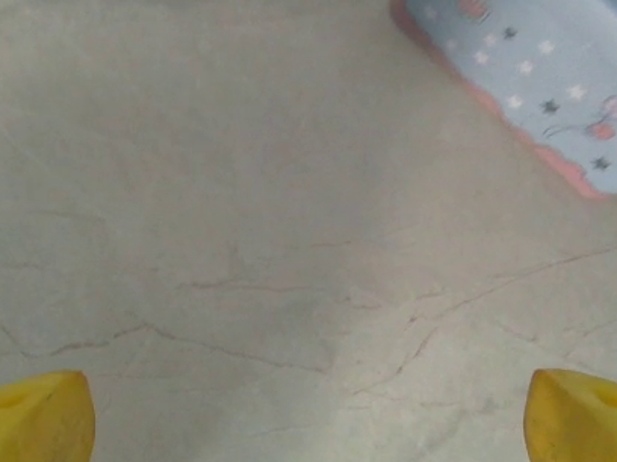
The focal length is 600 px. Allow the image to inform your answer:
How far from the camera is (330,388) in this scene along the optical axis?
0.201 m

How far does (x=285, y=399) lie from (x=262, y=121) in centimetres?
9.6

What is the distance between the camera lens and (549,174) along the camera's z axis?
9.65 inches

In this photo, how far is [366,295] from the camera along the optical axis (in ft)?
0.692

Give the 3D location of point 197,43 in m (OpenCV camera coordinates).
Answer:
(-0.041, -0.069, 0.212)

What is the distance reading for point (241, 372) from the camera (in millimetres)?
194

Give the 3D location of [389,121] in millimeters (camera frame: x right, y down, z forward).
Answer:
(31, -43, 228)

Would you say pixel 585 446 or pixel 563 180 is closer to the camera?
pixel 585 446

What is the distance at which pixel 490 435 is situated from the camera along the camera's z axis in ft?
0.701

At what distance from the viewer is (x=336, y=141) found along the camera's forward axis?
21.9 cm

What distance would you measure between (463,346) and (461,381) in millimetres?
12

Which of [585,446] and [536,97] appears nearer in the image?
[585,446]

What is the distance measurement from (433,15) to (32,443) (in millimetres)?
202

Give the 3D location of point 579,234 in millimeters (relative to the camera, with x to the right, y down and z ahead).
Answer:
(110, 1, 242)

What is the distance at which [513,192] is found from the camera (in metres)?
0.237

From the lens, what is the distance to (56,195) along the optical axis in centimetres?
18.8

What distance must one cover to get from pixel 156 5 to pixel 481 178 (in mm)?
141

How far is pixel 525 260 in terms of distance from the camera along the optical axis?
232mm

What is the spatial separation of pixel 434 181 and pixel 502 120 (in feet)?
0.147

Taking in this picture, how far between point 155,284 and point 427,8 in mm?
143

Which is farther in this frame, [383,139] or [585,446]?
[383,139]
